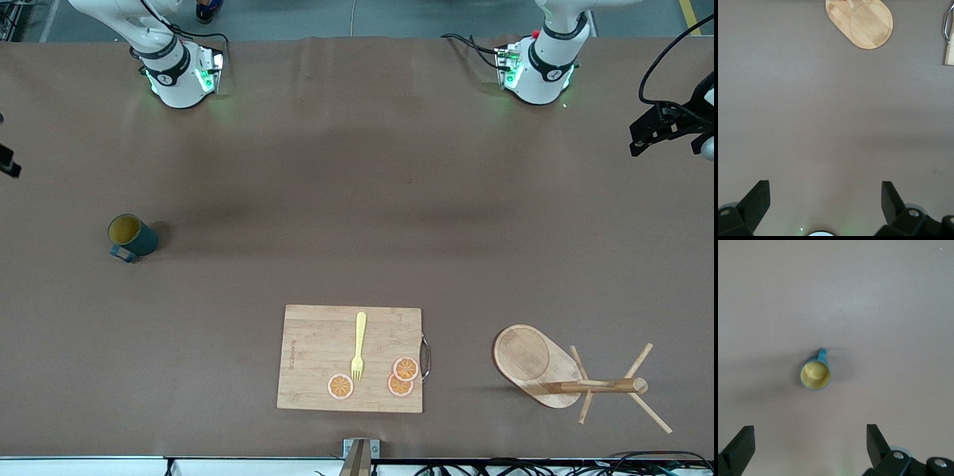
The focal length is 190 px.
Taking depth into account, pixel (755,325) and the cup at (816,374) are 232 millimetres apart.
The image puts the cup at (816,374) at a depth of 583 millimetres.
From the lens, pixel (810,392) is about 600 millimetres away.
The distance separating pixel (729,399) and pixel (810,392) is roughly 263 millimetres.
